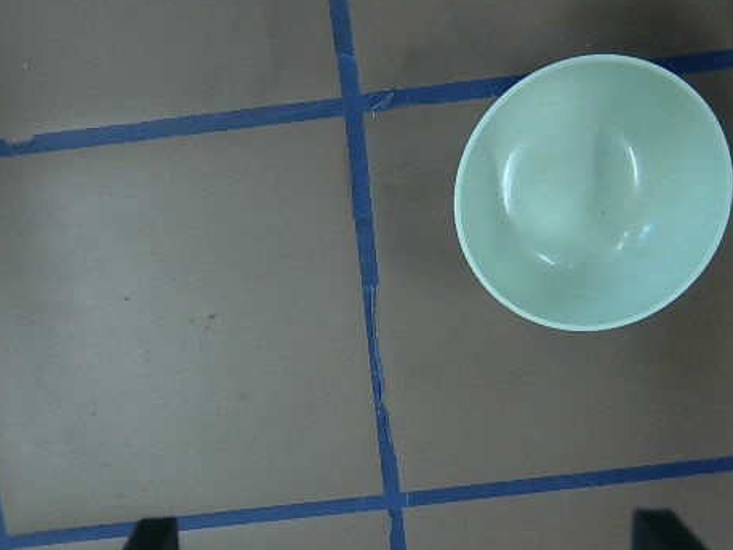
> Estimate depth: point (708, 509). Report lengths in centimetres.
That's 47.0 centimetres.
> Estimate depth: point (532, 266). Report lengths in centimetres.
That's 41.7 centimetres.
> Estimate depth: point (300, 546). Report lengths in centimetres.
That's 46.9 centimetres.
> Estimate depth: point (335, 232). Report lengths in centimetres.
That's 42.2 centimetres.
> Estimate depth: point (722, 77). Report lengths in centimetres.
That's 40.8 centimetres.
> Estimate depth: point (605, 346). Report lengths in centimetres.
That's 44.3 centimetres.
